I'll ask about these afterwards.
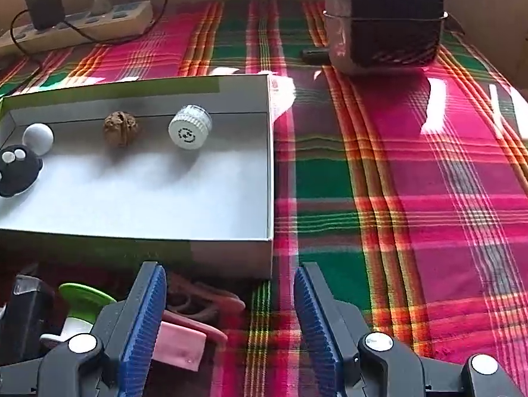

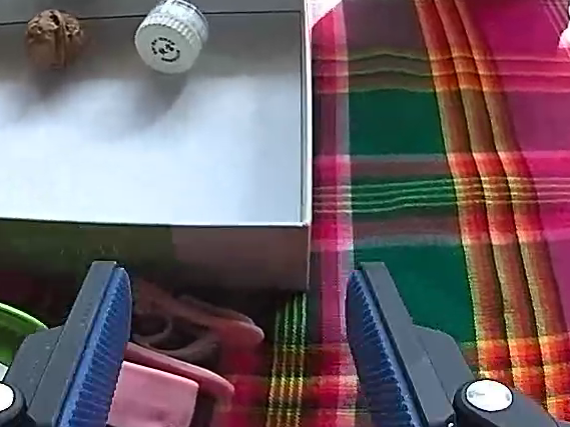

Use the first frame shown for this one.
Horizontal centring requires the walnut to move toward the right.
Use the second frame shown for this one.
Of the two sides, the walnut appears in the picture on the left.
